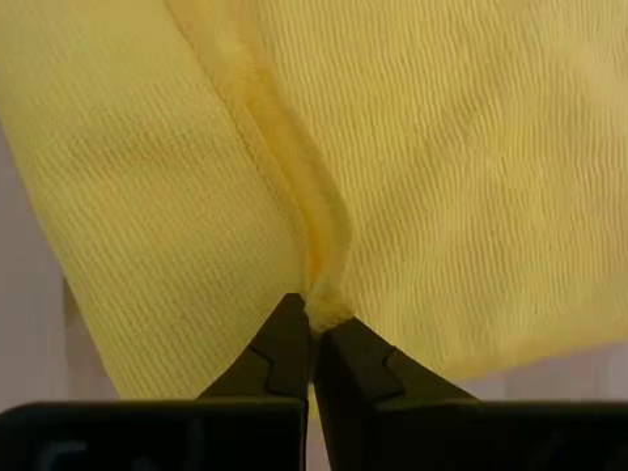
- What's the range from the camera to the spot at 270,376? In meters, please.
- 0.064 m
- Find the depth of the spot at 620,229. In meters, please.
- 0.146 m
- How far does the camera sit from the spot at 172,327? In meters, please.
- 0.115 m
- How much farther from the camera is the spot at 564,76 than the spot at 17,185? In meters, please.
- 0.025 m
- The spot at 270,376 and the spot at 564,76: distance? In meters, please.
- 0.134 m
